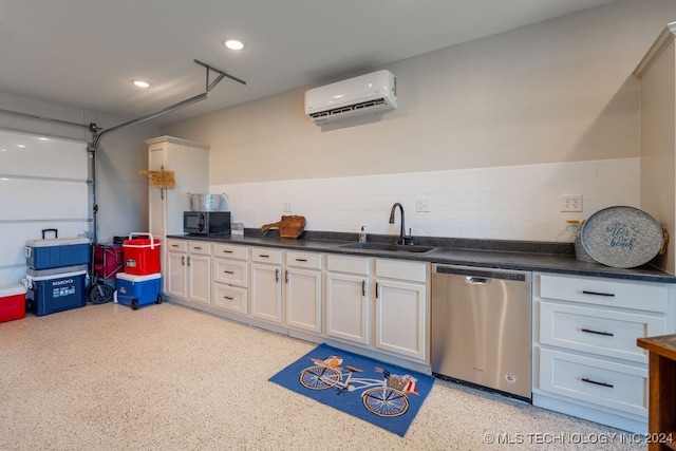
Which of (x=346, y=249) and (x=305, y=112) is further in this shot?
(x=305, y=112)

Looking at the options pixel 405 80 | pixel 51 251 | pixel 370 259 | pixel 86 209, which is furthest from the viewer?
pixel 86 209

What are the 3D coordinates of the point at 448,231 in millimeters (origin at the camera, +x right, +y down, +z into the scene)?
(954, 55, 2689)

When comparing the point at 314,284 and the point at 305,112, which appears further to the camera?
the point at 305,112

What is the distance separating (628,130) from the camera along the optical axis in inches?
81.6

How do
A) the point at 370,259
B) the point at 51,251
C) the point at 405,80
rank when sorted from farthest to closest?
the point at 51,251 → the point at 405,80 → the point at 370,259

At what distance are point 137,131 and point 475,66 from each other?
4.88 meters

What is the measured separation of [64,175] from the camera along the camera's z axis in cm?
405

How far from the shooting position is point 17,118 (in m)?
3.76

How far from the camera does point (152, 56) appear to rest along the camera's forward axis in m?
2.88

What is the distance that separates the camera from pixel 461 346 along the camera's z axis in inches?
81.8

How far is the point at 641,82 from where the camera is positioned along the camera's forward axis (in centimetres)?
203

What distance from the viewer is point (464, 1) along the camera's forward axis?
2.12 metres

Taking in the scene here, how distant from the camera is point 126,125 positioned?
13.1 feet

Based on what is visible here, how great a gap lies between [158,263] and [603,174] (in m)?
4.61

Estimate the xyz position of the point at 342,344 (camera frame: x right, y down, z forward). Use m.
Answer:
(0.04, 1.02, 2.65)

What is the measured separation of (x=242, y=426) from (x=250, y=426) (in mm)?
47

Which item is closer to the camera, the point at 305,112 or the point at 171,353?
the point at 171,353

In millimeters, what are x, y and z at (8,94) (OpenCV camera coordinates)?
(-3898, -1552, 3686)

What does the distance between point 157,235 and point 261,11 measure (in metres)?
3.06

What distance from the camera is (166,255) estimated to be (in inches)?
156

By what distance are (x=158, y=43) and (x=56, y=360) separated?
8.85ft

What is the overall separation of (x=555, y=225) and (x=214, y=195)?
3.77 m
